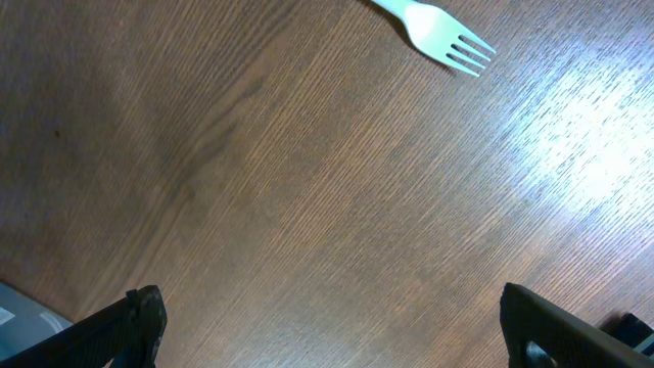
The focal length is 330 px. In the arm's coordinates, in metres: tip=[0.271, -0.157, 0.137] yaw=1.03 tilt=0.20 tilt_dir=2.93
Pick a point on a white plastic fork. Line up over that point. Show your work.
White plastic fork: at (434, 30)
Spot straight below the gripper: (338, 183)
Offset right in the picture ≈ 0.058 m
Offset up in the picture ≈ 0.100 m
Picture right, in the arm's axes = (cos(yaw), sin(yaw)) = (cos(1.03), sin(1.03)) = (0.515, 0.857)
Picture up, in the arm's axes = (-sin(yaw), cos(yaw)) = (-0.857, 0.515)
Move = offset right × picture right + offset up × picture up = 0.058 × (0.515, 0.857) + 0.100 × (-0.857, 0.515) = (-0.056, 0.101) m
Target = tip + move = (0.271, -0.157) + (-0.056, 0.101) = (0.215, -0.056) m
Length of the move = √((-0.056)² + 0.101²) = 0.115 m
Lined up before the move (within 0.02 m)? 0.115 ≥ 0.02, so no
